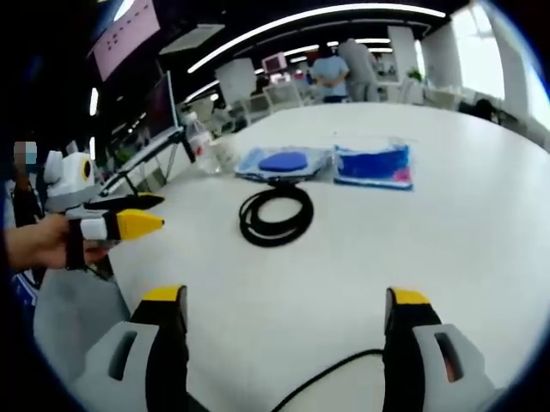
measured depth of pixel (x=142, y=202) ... 22.0 cm
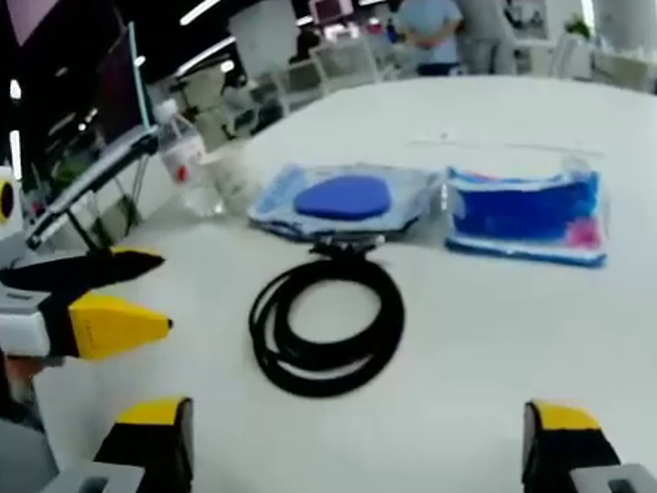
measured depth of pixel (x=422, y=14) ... 185.7 cm
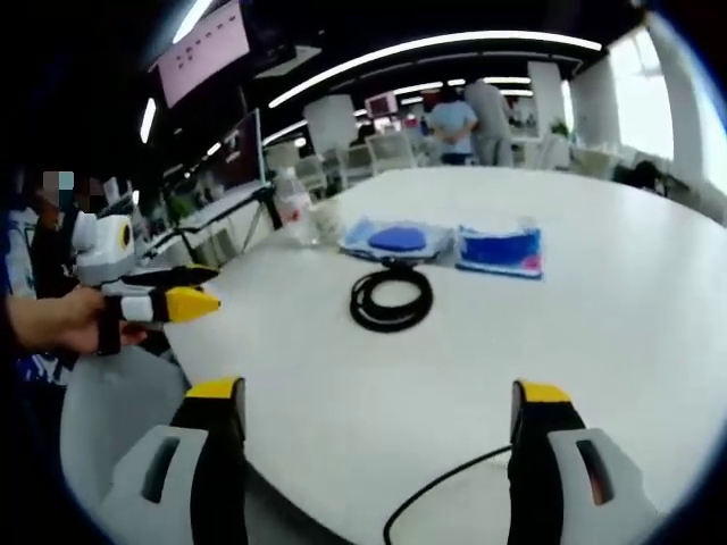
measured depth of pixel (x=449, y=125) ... 212.2 cm
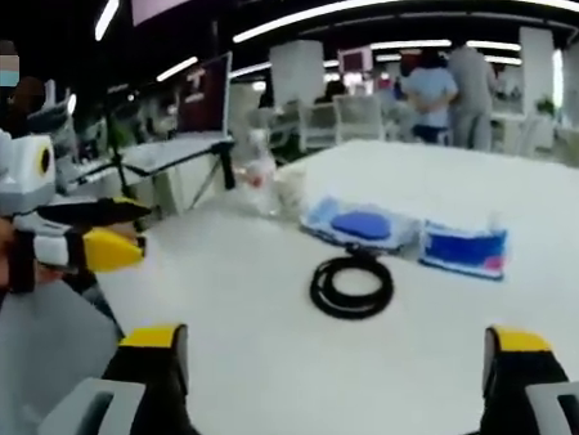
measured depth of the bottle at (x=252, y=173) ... 55.0 cm
